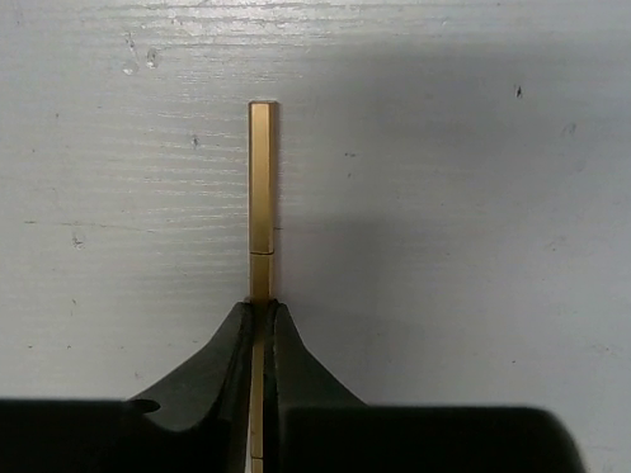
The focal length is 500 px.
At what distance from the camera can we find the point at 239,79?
126 millimetres

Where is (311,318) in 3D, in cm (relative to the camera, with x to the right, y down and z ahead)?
(-0.1, 2.5, 14.9)

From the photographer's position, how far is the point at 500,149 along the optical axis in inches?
5.13

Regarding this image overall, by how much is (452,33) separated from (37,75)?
10.5 centimetres

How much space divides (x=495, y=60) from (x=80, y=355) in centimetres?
14.9

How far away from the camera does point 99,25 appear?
0.123m

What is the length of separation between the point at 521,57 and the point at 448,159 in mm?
28

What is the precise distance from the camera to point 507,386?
0.507ft

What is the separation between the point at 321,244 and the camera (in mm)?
140

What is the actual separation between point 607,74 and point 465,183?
0.132ft

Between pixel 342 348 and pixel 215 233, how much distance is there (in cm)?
5.2

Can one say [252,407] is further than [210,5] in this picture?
Yes

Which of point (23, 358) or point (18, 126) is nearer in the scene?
point (18, 126)

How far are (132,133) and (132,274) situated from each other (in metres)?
0.042

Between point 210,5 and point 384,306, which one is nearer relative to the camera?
point 210,5

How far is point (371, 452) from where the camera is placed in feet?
0.103

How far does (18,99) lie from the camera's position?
5.08 inches

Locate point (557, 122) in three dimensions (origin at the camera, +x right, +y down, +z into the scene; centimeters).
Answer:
(6.0, -2.8, 12.8)

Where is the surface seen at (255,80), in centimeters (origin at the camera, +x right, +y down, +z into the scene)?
(-1.5, -3.9, 12.6)

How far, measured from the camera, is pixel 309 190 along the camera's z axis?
0.444 ft

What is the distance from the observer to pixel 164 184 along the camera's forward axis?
136 millimetres
